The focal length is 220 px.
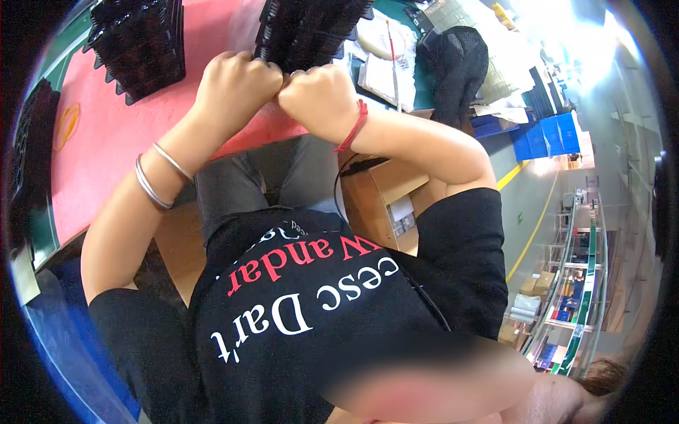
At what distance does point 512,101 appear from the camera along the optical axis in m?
0.545

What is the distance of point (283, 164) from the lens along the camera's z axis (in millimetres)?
618

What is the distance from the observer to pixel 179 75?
190 millimetres

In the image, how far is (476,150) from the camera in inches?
9.71

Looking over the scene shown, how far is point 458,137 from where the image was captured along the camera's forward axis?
239 millimetres

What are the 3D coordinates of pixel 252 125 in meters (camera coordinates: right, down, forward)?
(-0.102, -0.098, 0.233)

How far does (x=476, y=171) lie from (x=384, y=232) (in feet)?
2.260

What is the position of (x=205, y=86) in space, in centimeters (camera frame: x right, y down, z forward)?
(-11.5, -10.5, 14.1)

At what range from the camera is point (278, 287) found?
0.193 meters

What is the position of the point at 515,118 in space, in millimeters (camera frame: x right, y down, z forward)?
(670, -336, 562)

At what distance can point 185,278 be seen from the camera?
22.9 centimetres

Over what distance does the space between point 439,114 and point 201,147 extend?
0.413 metres

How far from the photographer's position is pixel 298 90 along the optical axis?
17.8 centimetres

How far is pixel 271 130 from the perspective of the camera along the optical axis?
9.70 inches
